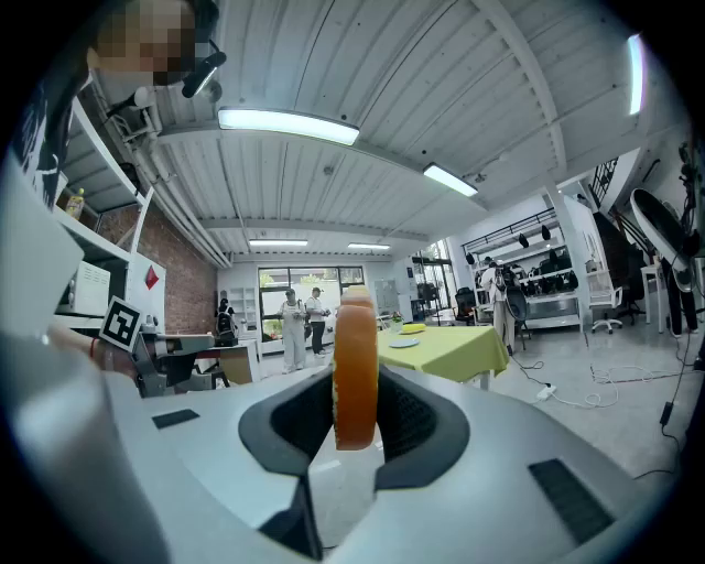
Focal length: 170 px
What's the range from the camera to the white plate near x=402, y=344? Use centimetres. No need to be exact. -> 79 centimetres
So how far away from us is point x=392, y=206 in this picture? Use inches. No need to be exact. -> 122 inches
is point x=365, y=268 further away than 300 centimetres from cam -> yes
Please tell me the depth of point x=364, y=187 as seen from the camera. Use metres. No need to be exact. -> 2.49 metres
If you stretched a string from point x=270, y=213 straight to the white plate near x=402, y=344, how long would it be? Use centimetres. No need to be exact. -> 314 centimetres
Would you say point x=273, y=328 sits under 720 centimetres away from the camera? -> yes
